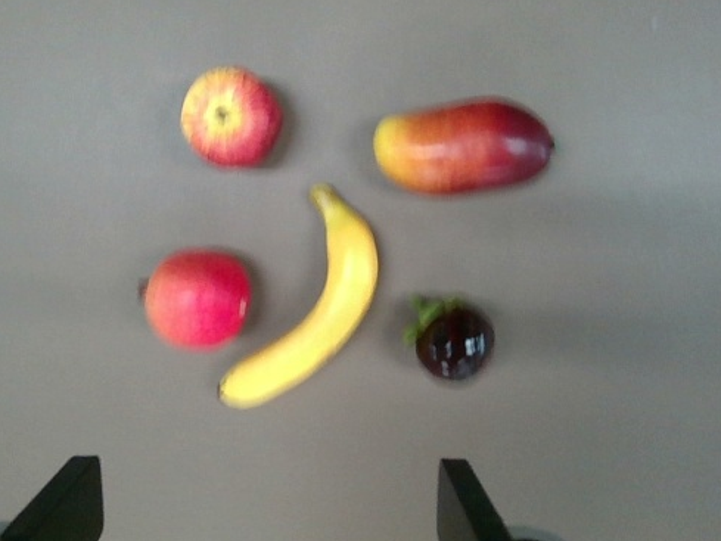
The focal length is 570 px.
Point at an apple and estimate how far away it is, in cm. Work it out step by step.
Pixel: (230, 118)
Opposite edges: (190, 86), (270, 149)
Size in pixels = √((270 - 190)² + (149 - 86)²) = 102 px
Physical size ≈ 7.0 cm
Depth = focal length × physical size / size in pixels = 570 × 7.0 / 102 = 39.1 cm
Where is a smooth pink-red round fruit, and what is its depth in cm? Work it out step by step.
Pixel: (198, 292)
Opposite edges: (143, 299), (249, 299)
Size in pixels = 249 - 143 = 106 px
Physical size ≈ 7.9 cm
Depth = focal length × physical size / size in pixels = 570 × 7.9 / 106 = 42.5 cm
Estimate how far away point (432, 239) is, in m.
0.449
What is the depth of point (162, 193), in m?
0.471
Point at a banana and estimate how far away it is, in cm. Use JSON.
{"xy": [276, 369], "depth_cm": 44.9}
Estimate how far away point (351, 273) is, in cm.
43.0
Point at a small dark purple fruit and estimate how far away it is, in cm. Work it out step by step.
Pixel: (453, 336)
Opposite edges: (406, 337), (492, 341)
Size in pixels = √((492 - 406)² + (341 - 337)²) = 86 px
Physical size ≈ 6.4 cm
Depth = focal length × physical size / size in pixels = 570 × 6.4 / 86 = 42.4 cm
